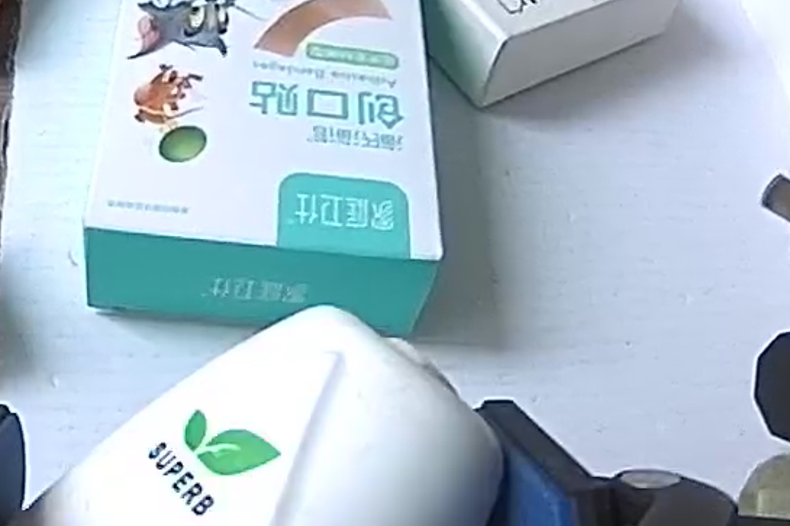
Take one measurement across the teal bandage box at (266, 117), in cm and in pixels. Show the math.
True span ≈ 6.8 cm
Opposite edges: (107, 102), (433, 134)
Apparent span = sqrt((433 - 107)^2 + (134 - 102)^2) = 328 px
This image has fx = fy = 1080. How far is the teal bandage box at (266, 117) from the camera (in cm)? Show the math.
Distance = focal length * true span / apparent span = 1080 * 6.8 / 328 = 22.4 cm
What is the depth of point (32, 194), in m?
0.242
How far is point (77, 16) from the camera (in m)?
0.279
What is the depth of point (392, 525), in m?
0.114
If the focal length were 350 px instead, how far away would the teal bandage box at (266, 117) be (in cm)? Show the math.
Distance = focal length * true span / apparent span = 350 * 6.8 / 328 = 7.3 cm
